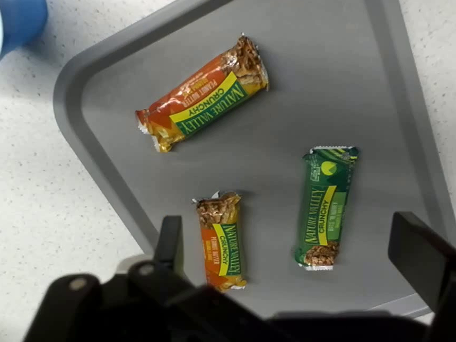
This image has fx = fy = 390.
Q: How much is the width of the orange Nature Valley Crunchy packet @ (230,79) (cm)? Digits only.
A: 4.1
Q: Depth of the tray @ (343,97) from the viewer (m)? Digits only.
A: 0.353
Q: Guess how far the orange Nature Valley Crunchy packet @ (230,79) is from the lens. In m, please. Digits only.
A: 0.323
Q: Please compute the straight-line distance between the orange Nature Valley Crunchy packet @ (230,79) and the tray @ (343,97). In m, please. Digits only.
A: 0.109
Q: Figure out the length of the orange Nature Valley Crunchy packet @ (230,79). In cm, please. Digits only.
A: 11.6
